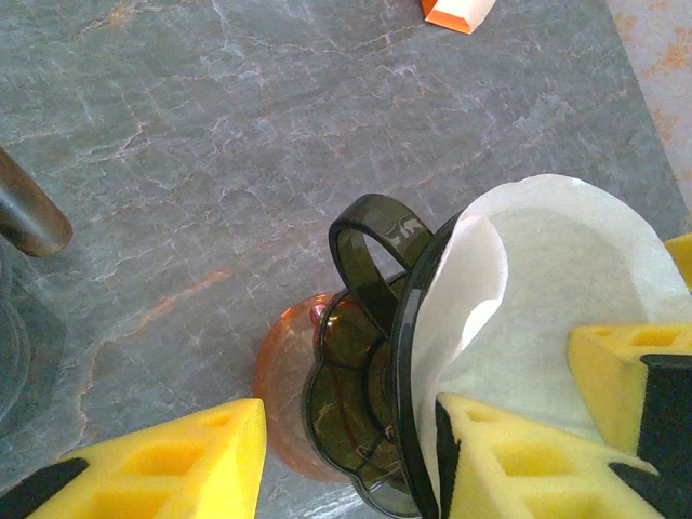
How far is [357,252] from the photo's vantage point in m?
0.13

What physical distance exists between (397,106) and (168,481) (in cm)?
31.9

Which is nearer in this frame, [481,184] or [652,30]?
[481,184]

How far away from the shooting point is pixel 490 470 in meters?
0.06

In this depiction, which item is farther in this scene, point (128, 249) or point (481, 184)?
point (481, 184)

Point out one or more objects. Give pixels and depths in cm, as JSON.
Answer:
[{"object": "dripper", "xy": [368, 378], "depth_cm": 16.2}, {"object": "cup", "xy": [283, 390], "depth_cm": 23.7}, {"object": "filter", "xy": [562, 271], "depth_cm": 13.1}]

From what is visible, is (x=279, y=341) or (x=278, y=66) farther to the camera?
(x=278, y=66)

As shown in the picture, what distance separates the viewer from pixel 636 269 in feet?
0.42

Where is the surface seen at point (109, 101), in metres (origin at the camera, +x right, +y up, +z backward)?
(-0.131, 0.091, -0.239)

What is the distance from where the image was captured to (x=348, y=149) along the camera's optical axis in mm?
302

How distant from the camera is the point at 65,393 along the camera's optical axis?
199mm

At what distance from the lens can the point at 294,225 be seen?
27.0 centimetres

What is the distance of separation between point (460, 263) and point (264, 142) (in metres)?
0.21

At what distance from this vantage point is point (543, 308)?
0.437 ft

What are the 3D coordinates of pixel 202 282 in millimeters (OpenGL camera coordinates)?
(-77, -12, -237)

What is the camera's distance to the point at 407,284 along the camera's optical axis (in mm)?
93

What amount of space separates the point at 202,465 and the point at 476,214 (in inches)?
2.90

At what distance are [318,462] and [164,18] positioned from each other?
0.920ft
